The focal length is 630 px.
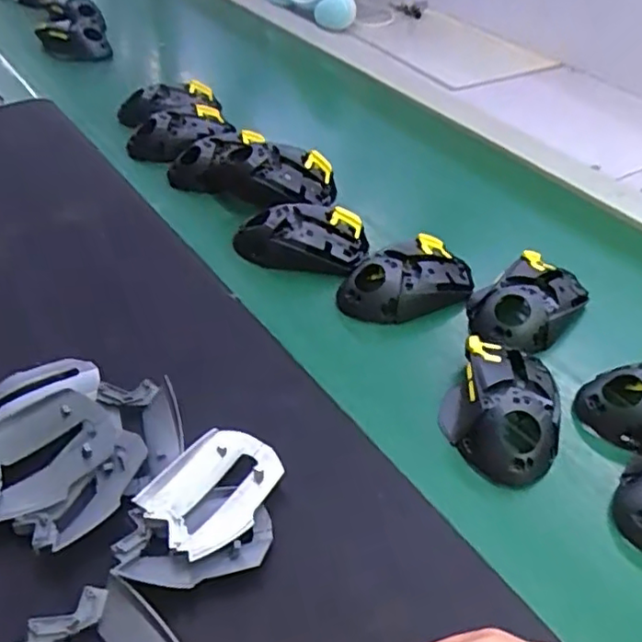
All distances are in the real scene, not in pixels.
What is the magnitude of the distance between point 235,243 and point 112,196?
0.125m

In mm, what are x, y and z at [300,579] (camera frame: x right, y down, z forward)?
(-11, 140, 343)

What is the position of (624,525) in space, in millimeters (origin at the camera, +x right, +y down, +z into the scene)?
(180, 121, 375)

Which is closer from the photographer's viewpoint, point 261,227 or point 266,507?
point 266,507

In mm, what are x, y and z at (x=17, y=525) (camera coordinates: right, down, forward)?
(-167, 112, 348)

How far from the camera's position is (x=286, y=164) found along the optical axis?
0.612 metres

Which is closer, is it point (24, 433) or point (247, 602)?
point (247, 602)

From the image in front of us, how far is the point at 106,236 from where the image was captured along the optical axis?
563mm

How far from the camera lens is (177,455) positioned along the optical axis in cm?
37.6

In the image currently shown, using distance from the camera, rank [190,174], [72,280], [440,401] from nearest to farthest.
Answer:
[440,401], [72,280], [190,174]

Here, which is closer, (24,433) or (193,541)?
(193,541)

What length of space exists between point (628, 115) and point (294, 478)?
3.266ft

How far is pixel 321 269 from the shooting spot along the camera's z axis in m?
0.551

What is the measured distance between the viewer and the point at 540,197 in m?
0.822

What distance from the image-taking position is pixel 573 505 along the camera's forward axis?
39.4 centimetres

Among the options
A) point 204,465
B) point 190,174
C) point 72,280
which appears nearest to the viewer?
point 204,465

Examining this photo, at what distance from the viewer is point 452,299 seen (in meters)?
0.524

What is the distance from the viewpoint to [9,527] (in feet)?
1.140

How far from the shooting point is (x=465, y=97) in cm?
101.7

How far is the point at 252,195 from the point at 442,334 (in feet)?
0.777

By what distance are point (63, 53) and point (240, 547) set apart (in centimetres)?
77.7

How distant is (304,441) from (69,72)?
703mm

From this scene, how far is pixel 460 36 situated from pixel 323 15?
254 millimetres
